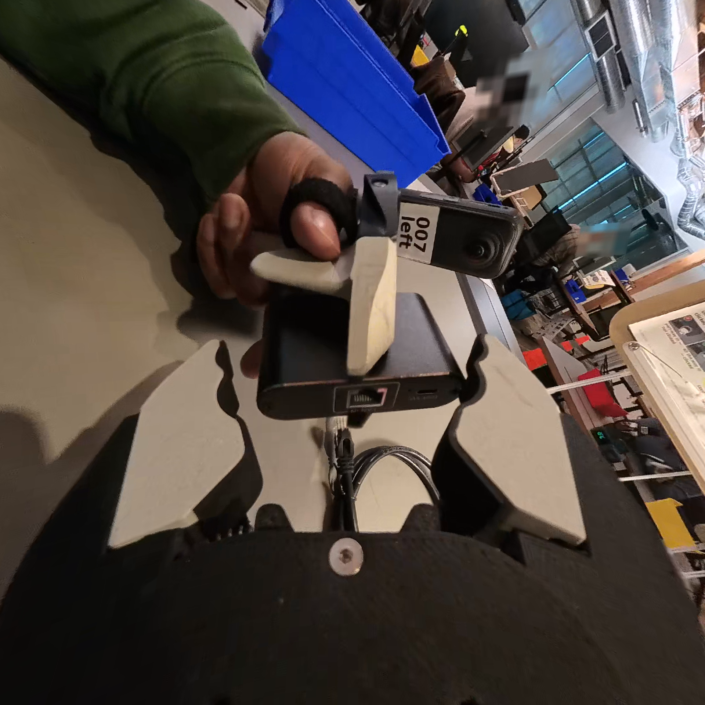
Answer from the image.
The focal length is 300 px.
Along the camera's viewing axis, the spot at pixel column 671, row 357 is 0.41 meters out.
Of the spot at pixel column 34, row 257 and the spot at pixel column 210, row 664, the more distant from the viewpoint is the spot at pixel column 34, row 257.
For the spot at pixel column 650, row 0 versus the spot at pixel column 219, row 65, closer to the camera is the spot at pixel column 219, row 65.
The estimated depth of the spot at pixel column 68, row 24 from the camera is 0.16 meters.
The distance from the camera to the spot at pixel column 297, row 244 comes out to 0.13 meters.
